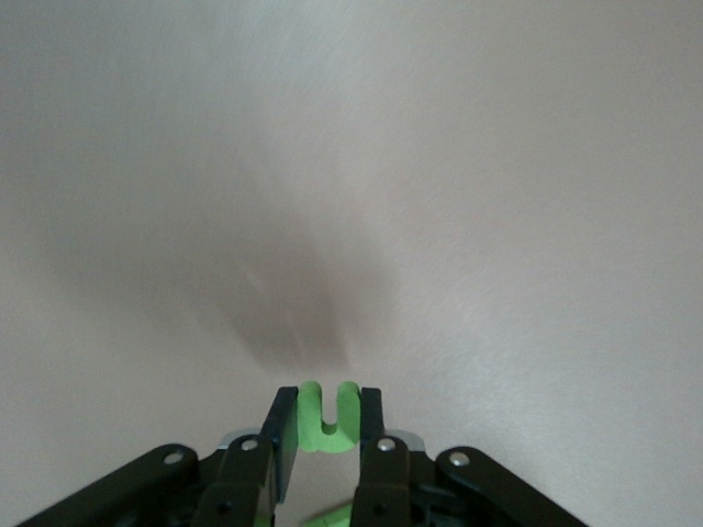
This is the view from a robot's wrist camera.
Please report the distance between the lens and the spot at pixel x=626, y=490. No need to be exact. Tell me briefly. Depth: 20 cm.
Please report the distance between the lens and the small green U-shaped letter at x=326, y=428. No need to be exact. Tell me briefly. Depth: 15 cm.
Please report the distance between the lens and the spot at pixel x=365, y=166. No need to be exact. Tell me briefly. Depth: 18 cm.
